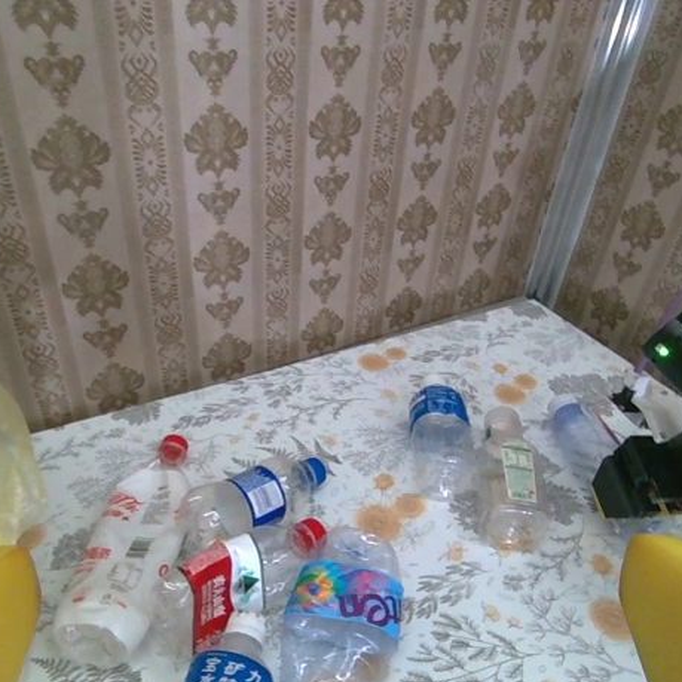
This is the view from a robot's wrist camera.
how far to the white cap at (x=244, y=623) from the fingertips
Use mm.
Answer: 384 mm
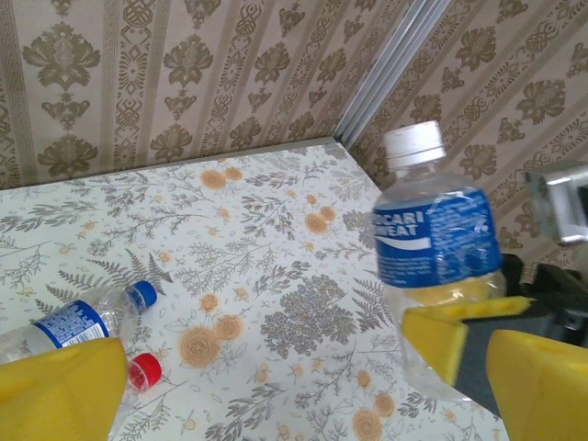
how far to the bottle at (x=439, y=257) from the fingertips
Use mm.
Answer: 120 mm
